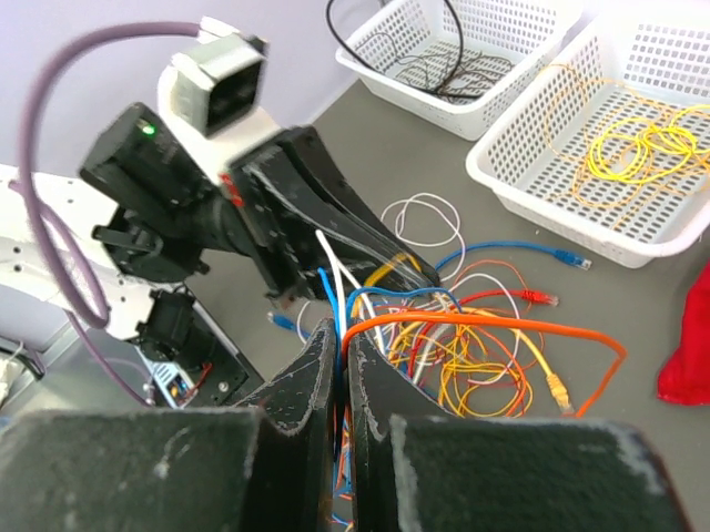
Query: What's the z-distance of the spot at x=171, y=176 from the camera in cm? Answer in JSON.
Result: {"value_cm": 28.1}
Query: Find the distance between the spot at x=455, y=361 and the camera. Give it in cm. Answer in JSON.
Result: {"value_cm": 53.3}
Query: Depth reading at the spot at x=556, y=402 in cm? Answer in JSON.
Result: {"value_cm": 47.4}
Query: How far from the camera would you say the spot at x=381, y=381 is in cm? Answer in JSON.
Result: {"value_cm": 9.0}
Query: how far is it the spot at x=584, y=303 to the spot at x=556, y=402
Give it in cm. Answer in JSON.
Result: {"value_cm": 12.7}
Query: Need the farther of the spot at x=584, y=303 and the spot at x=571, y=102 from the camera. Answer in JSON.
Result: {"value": "spot at x=571, y=102"}
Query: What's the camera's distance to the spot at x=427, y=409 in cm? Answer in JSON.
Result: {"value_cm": 7.5}
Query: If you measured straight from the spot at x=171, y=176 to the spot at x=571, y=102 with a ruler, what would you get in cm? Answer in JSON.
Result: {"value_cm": 58.5}
